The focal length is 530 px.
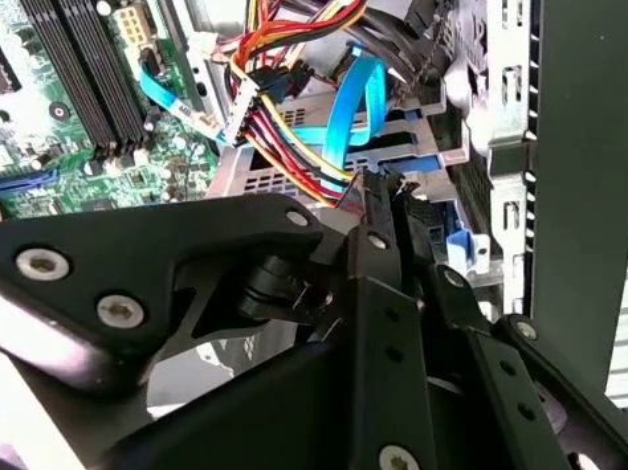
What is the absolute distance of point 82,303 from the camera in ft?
0.23

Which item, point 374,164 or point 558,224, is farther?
point 374,164

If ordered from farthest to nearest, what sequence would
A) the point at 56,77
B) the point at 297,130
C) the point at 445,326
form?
the point at 56,77 > the point at 297,130 > the point at 445,326

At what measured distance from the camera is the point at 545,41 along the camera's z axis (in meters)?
0.14

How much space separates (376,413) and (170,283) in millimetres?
36

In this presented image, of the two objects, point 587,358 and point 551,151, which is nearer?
point 551,151

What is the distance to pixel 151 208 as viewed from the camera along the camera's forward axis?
94 millimetres

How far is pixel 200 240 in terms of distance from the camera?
92 mm

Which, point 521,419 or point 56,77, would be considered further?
point 56,77

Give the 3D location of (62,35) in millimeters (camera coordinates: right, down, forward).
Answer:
(-137, -109, 297)

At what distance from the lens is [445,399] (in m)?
0.09

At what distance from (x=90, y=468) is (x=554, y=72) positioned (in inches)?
5.88

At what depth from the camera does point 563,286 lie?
19.4cm

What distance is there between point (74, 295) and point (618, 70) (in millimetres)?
153

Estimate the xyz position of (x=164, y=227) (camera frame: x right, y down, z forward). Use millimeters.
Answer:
(-25, -1, 91)

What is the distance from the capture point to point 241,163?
269 millimetres

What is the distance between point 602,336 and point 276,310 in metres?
0.16

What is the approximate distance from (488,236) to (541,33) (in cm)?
8.0

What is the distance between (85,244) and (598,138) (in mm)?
150

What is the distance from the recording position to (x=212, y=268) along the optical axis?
9.6 cm

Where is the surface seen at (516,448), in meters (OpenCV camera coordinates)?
(0.029, 0.031, 0.073)

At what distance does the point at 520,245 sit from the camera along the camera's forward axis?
190 mm

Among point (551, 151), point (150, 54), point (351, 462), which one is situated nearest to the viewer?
point (351, 462)
